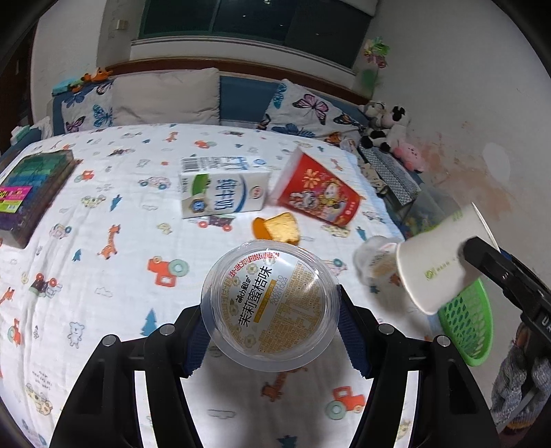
Q1. Tell me the width of the milk carton at (220, 191) in the real world. Answer in a sentence.
A1. I'd estimate 72 millimetres.

Q2. The milk carton at (220, 191) is how far from the camera? Tell me briefly.
A2. 239 millimetres, roughly.

